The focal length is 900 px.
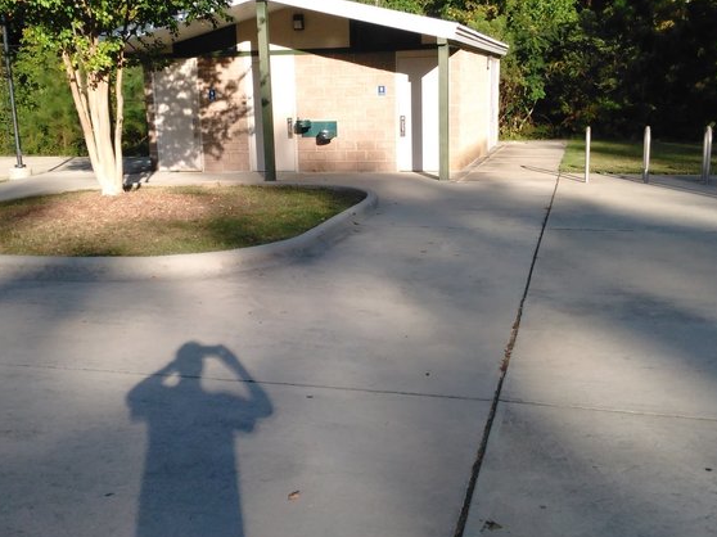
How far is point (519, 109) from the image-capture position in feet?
90.5

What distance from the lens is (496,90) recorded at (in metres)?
25.0

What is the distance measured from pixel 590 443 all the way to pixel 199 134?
1475cm

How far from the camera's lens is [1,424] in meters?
4.80

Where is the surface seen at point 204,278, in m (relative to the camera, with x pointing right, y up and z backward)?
(-1.42, -0.09, -8.25)

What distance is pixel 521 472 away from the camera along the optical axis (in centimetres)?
413

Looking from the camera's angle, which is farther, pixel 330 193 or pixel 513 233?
pixel 330 193

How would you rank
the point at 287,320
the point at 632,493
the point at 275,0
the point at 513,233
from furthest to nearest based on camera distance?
the point at 275,0, the point at 513,233, the point at 287,320, the point at 632,493

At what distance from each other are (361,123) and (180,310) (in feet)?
35.0

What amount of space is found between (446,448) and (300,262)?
461 cm

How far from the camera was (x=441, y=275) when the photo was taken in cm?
828

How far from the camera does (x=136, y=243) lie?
30.7 feet

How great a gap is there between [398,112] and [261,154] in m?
2.90

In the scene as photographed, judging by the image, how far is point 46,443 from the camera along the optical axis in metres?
4.55

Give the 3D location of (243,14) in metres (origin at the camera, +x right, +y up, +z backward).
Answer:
(-2.14, 4.72, -16.62)

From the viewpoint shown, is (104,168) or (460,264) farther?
(104,168)

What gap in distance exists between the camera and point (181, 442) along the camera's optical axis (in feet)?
15.0

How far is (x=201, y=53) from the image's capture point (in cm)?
1763

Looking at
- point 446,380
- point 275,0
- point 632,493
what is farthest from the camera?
point 275,0

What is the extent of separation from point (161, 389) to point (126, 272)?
3146 millimetres

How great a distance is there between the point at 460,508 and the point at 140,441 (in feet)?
5.69

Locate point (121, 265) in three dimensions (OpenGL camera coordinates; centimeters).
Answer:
(-220, 3, -830)

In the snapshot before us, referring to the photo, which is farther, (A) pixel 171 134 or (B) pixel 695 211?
(A) pixel 171 134
